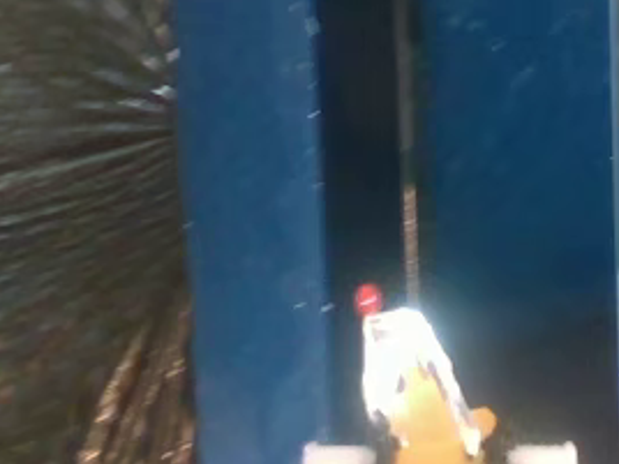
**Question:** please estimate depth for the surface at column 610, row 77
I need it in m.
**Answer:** I'd say 0.382m.

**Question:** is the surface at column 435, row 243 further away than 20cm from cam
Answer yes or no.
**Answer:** yes

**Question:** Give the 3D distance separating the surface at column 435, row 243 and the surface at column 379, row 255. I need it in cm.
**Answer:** My estimate is 2.0cm.

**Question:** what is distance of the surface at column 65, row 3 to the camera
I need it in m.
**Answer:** Roughly 0.366m.

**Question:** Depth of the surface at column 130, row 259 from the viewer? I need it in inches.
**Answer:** About 15.2in from the camera.

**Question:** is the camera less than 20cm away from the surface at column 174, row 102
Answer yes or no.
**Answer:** no

